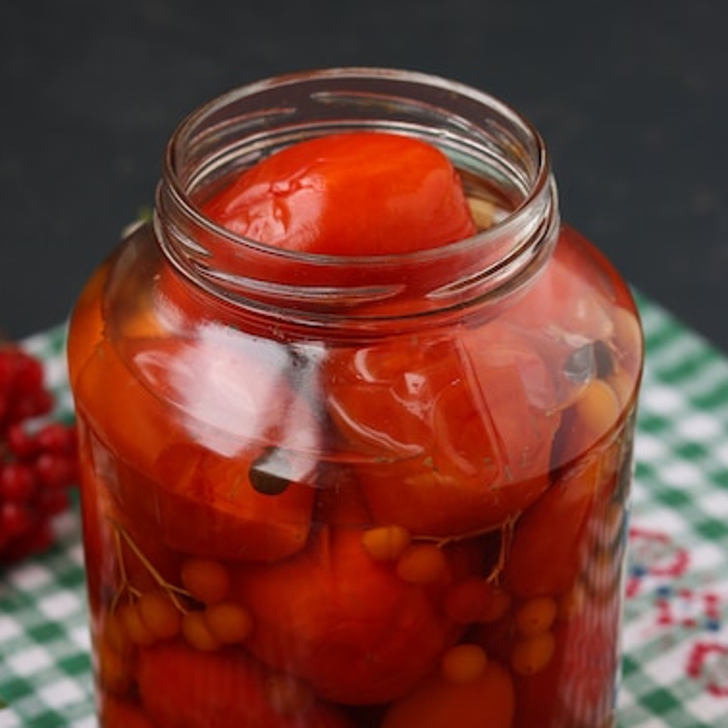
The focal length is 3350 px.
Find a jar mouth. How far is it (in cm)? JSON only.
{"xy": [339, 110], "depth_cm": 73.4}
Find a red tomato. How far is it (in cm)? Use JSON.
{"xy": [349, 197], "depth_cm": 67.8}
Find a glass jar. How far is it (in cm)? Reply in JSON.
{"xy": [355, 547], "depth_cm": 67.7}
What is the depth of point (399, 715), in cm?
69.6
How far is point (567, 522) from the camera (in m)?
0.698
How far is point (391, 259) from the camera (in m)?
0.663
